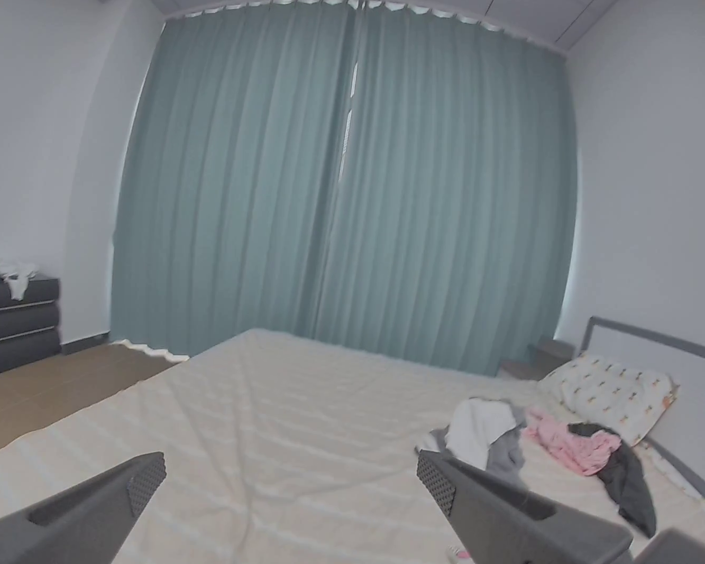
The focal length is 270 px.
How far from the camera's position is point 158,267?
1.66m

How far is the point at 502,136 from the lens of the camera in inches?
67.37

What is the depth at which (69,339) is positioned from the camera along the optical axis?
1.25 metres

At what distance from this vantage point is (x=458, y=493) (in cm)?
6.7

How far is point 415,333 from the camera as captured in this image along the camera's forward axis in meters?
1.72

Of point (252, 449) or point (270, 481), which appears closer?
point (270, 481)

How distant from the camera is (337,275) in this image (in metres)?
1.70

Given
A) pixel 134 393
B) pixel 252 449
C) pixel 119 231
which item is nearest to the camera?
pixel 252 449

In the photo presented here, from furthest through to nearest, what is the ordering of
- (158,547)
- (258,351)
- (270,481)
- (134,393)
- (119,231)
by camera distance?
(119,231)
(258,351)
(134,393)
(270,481)
(158,547)

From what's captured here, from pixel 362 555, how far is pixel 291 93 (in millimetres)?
2199

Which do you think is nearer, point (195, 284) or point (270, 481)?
point (270, 481)

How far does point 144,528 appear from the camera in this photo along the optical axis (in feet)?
0.68

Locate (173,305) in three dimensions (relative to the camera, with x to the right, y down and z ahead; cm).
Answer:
(-126.4, 14.4, 167.5)

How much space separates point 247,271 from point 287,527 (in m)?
1.57

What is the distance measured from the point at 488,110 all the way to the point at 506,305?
1.31m

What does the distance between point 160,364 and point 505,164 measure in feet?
9.09

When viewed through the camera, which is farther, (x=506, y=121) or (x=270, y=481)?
(x=506, y=121)

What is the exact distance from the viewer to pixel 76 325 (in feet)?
4.32

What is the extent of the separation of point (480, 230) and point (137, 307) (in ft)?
8.12

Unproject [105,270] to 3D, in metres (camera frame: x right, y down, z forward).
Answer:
(-1.849, -0.155, 1.555)

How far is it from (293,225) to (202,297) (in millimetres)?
796

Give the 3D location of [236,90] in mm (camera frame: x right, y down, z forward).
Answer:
(-741, -1402, 1643)

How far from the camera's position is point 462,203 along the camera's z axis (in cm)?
171.5
